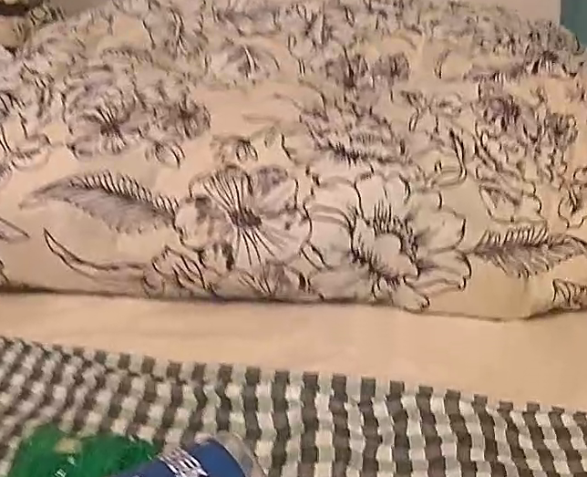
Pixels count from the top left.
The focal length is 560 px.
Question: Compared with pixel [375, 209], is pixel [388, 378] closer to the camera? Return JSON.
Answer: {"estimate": true}

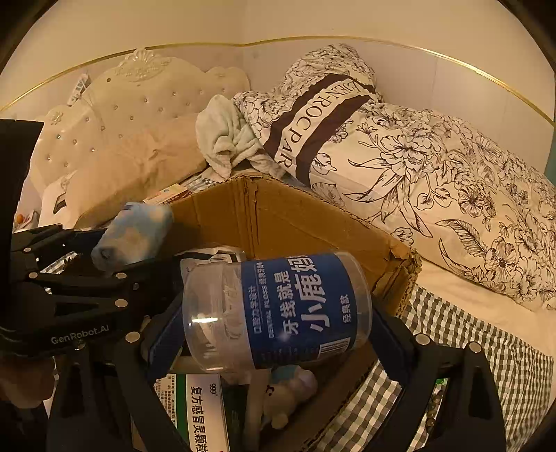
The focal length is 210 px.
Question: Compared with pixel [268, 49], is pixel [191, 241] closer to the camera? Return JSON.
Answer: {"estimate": true}

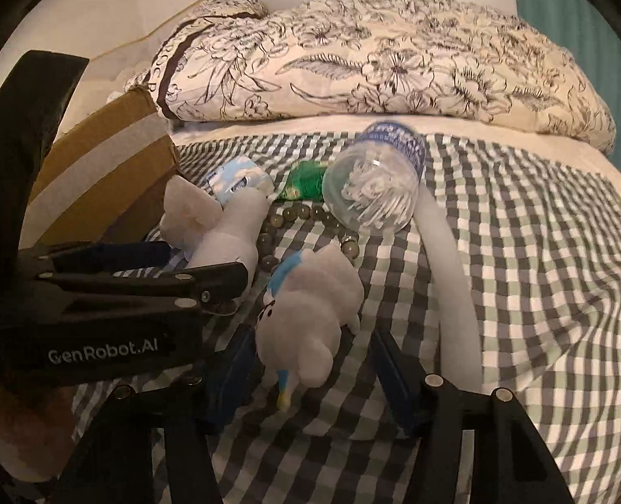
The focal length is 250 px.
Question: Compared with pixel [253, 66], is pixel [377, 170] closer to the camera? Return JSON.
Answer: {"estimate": true}

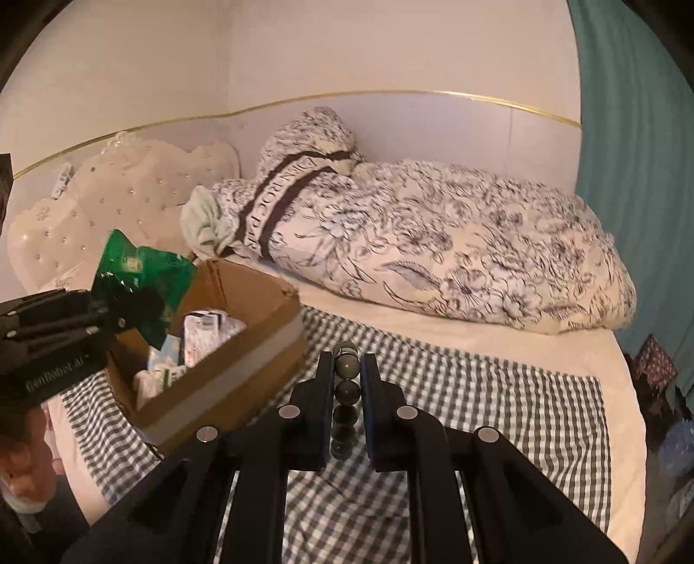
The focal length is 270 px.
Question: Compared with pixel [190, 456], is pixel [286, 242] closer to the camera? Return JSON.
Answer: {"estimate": false}

